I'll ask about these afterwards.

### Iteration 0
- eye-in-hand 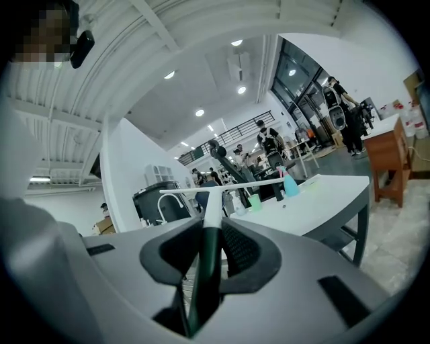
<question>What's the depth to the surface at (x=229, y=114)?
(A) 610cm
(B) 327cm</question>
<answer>(A) 610cm</answer>
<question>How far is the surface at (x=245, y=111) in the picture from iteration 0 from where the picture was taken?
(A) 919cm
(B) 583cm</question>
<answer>(B) 583cm</answer>

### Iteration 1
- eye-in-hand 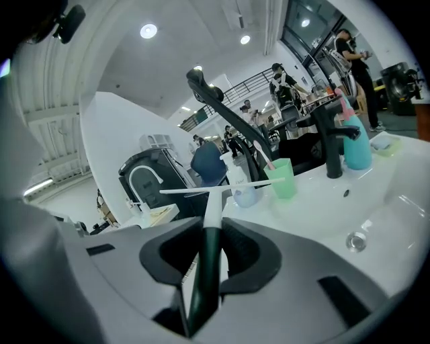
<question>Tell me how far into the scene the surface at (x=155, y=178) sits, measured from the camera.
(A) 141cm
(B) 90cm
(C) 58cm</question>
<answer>(B) 90cm</answer>
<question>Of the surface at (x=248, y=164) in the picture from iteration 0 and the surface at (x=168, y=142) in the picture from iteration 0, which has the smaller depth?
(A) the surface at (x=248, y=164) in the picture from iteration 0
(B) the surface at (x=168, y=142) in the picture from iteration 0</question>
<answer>(A) the surface at (x=248, y=164) in the picture from iteration 0</answer>

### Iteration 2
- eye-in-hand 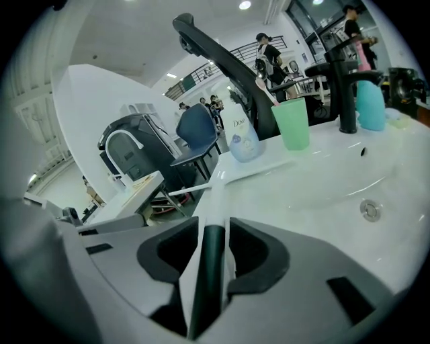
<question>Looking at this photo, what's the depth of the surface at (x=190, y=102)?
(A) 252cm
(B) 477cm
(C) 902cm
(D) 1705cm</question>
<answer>(B) 477cm</answer>
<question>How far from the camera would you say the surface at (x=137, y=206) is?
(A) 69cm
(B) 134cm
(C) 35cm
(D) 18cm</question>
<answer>(C) 35cm</answer>
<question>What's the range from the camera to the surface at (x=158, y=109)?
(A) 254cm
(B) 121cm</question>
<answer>(A) 254cm</answer>
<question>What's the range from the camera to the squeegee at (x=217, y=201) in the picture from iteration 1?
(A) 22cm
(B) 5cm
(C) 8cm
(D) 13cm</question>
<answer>(D) 13cm</answer>
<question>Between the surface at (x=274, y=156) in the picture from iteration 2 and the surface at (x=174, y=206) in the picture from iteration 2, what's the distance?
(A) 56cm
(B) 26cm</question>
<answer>(A) 56cm</answer>
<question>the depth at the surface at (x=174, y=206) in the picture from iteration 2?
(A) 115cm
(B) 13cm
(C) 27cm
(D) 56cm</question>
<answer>(D) 56cm</answer>
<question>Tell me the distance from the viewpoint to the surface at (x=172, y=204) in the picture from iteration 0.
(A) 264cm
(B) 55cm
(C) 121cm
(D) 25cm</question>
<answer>(C) 121cm</answer>
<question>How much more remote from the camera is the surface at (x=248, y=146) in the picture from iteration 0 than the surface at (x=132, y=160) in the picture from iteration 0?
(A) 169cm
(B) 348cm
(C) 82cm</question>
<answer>(B) 348cm</answer>
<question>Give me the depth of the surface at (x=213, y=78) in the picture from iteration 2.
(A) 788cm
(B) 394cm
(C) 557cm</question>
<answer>(B) 394cm</answer>
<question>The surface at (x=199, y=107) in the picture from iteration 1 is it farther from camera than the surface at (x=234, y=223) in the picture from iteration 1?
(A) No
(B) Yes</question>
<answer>(B) Yes</answer>
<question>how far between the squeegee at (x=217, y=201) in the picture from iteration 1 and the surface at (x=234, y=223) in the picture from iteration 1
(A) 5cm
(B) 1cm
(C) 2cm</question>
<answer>(A) 5cm</answer>
